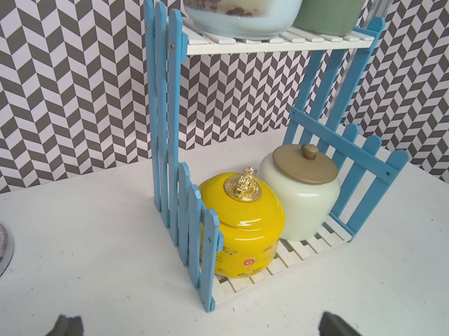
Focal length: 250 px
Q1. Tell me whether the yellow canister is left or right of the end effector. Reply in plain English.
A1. right

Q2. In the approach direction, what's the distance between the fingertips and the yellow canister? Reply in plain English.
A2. 0.209m ahead.

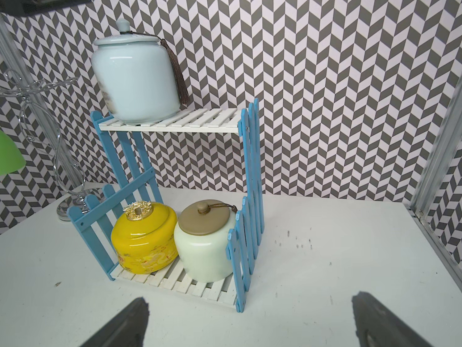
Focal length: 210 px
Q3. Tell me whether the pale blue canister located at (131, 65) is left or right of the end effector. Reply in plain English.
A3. left

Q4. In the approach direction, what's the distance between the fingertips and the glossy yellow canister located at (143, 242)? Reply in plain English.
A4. 0.232m ahead.

